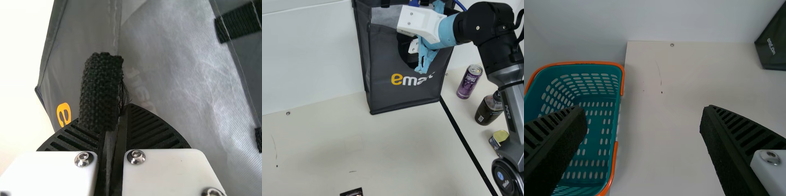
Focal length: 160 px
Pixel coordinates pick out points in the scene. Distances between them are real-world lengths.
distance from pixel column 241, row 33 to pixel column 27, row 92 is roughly forty-three centimetres
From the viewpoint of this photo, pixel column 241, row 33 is fourteen centimetres away.
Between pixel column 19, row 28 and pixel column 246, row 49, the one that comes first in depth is pixel column 246, row 49.
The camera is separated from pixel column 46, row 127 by thirty-nine centimetres.
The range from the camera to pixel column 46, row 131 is thirty-nine centimetres.
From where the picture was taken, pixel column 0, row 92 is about thirty-six centimetres away.
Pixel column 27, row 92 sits thirty-nine centimetres from the camera.
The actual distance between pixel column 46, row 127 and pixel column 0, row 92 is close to thirteen centimetres.
